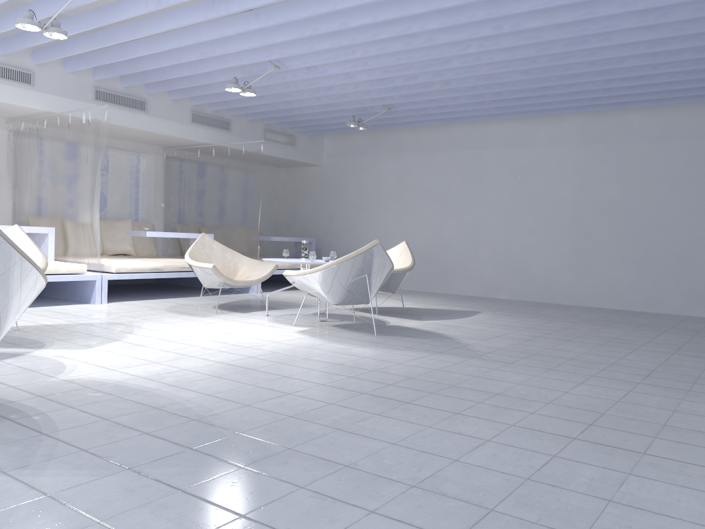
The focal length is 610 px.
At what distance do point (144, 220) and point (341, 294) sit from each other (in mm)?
5194

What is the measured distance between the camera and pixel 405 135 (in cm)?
958

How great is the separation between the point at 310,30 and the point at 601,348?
347cm

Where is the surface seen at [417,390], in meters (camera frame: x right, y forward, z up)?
(0.33, 3.06, -0.63)

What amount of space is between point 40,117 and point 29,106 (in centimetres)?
33

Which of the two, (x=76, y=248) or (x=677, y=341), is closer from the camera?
(x=677, y=341)

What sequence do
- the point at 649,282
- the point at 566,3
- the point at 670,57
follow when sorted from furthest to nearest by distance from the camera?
the point at 649,282, the point at 670,57, the point at 566,3

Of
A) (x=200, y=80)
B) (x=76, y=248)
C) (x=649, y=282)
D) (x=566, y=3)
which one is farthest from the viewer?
(x=649, y=282)

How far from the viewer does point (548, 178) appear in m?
8.29

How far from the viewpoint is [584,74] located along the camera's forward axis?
6226mm

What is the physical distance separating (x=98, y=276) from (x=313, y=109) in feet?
12.2

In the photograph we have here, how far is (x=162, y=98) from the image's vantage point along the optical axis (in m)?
7.77

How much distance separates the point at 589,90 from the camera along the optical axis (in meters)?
6.87

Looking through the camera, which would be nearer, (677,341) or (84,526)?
(84,526)

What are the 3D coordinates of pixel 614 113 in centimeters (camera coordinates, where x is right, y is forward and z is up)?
(335, 780, 193)

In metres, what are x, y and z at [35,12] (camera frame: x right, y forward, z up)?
(-2.61, 5.03, 2.08)

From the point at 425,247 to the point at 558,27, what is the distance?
474 cm

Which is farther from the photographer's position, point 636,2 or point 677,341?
point 677,341

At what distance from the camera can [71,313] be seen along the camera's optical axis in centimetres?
535

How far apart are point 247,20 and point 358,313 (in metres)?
2.94

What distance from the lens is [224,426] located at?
2364 mm

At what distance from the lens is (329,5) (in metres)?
4.59

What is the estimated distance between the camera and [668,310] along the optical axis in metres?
7.45
